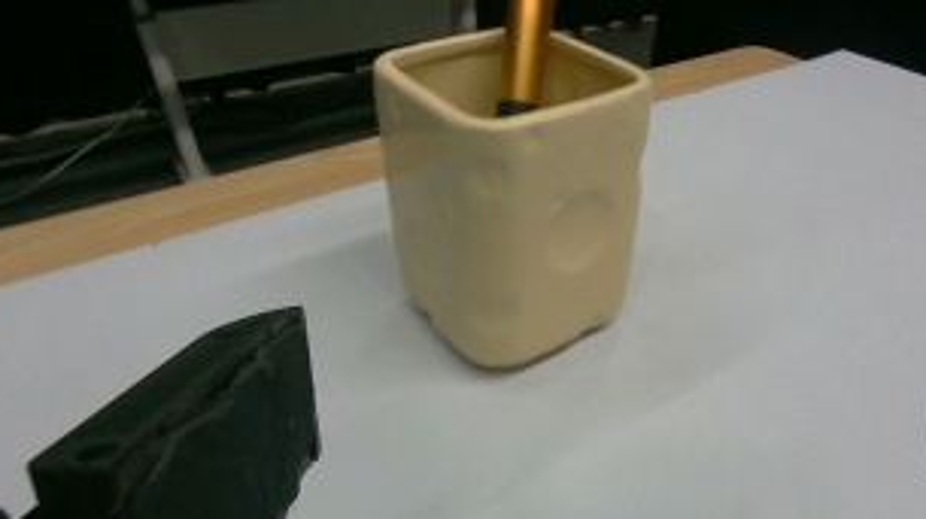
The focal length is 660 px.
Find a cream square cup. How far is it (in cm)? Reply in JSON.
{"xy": [514, 189], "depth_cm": 21.6}
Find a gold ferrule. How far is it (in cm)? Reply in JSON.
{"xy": [526, 19], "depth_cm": 25.8}
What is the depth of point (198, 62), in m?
1.491
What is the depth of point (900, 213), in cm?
39.3
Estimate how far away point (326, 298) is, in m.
0.310
